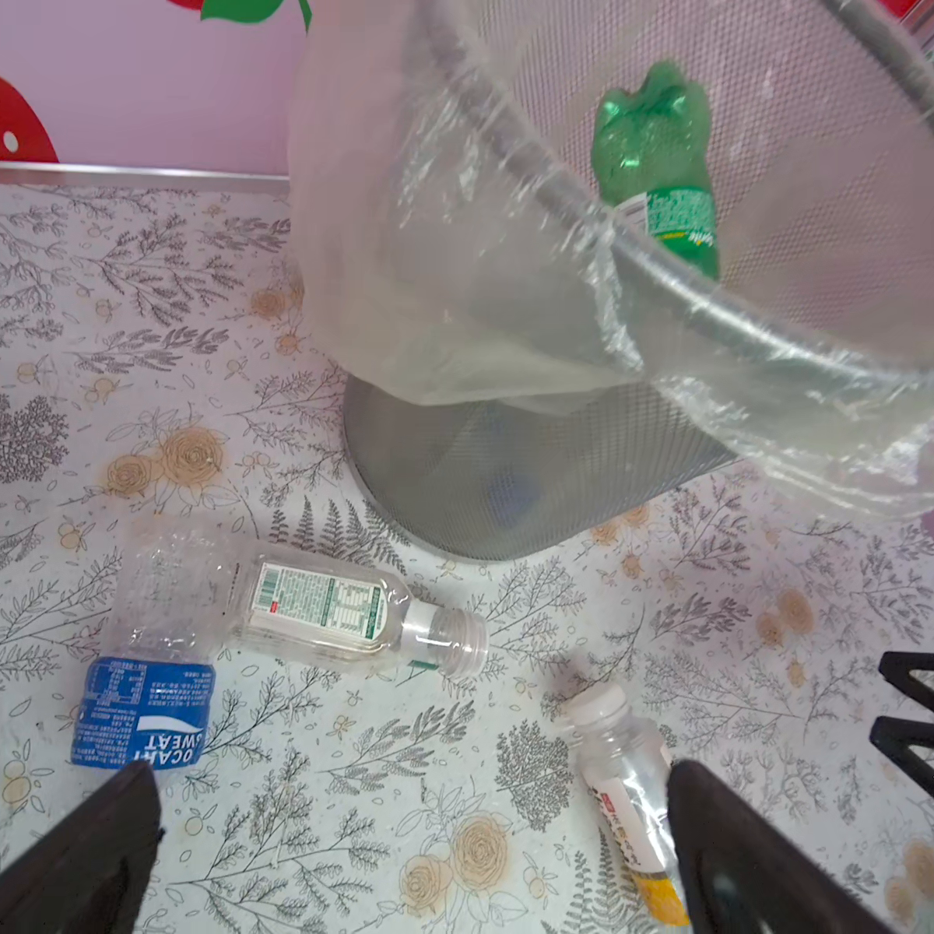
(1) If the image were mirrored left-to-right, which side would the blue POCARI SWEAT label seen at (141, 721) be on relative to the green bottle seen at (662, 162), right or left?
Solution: Right.
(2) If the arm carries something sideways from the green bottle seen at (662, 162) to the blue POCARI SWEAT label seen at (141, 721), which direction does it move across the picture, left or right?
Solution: Left.
